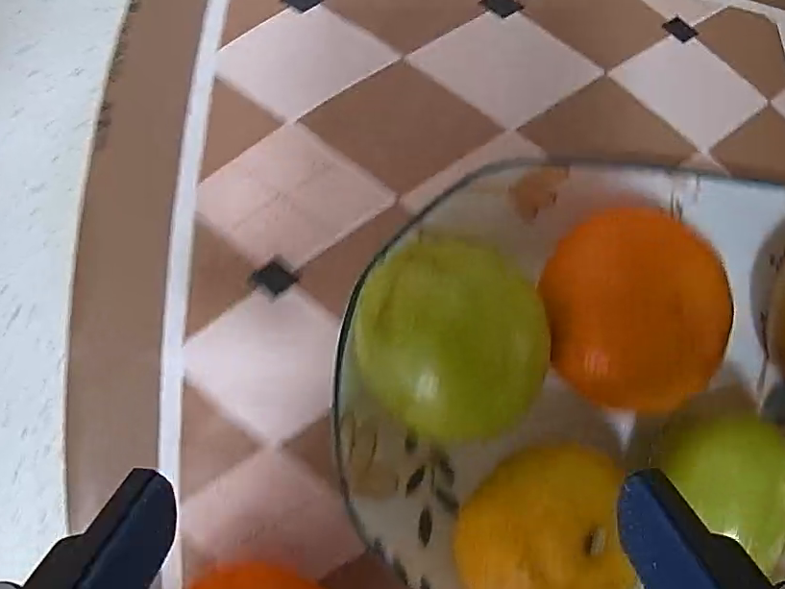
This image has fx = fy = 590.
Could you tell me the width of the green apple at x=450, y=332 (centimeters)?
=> 5.6cm
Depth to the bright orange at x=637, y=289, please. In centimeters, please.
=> 15.2cm
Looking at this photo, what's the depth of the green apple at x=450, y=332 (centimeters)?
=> 14.5cm
